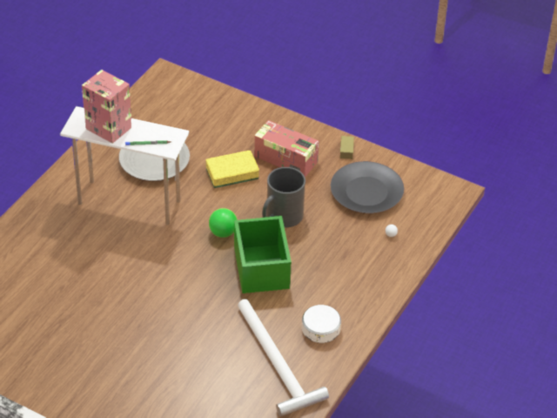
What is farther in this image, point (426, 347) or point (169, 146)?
point (426, 347)

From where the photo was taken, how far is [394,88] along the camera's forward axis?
5.01 metres

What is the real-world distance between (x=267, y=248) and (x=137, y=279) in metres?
0.31

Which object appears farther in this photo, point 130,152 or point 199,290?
point 130,152

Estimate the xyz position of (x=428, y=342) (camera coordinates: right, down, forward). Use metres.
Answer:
(0.417, 0.371, 4.249)

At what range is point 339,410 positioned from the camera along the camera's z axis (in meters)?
4.08

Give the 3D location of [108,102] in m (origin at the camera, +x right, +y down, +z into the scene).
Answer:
(-0.370, -0.232, 3.326)

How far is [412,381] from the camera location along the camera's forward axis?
415.0cm

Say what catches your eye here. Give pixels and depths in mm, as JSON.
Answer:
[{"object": "pencil", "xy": [147, 142], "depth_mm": 3405}, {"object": "bin", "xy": [262, 254], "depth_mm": 3484}]

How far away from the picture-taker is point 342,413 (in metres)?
4.07

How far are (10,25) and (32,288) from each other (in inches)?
78.60

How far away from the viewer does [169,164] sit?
368.6cm

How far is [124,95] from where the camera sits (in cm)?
335.9

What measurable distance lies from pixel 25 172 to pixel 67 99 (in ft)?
1.17

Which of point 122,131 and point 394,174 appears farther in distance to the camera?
point 394,174

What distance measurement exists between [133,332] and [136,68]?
1887 millimetres

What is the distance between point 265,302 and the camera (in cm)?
338.6

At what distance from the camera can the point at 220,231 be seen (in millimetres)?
3483
